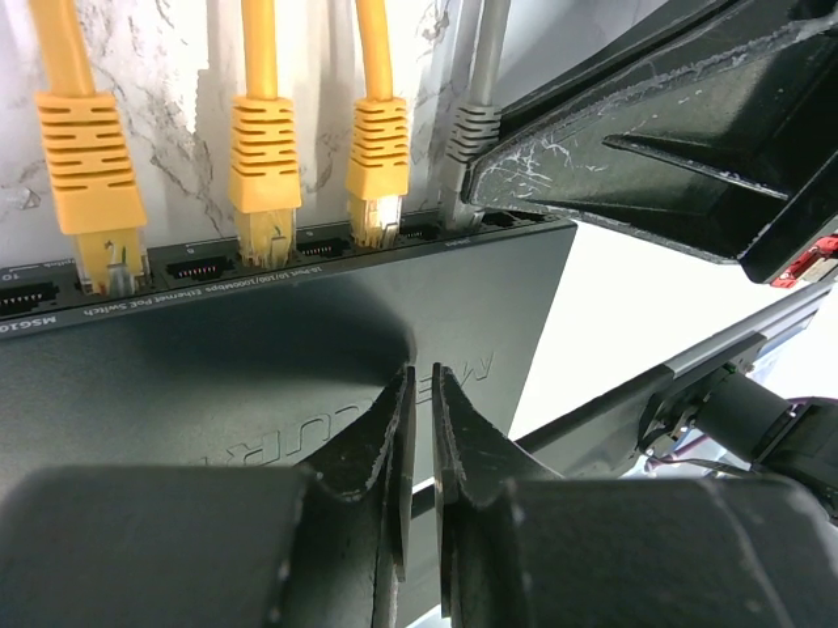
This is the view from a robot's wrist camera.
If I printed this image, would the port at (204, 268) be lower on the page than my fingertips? No.
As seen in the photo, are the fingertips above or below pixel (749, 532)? The fingertips appear above pixel (749, 532) in the photo.
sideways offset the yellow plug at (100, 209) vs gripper Looks like 54 mm to the left.
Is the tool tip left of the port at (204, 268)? No.
